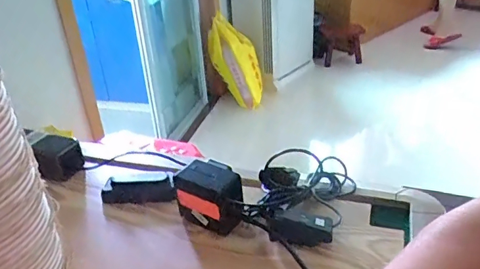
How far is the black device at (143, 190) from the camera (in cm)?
64.2
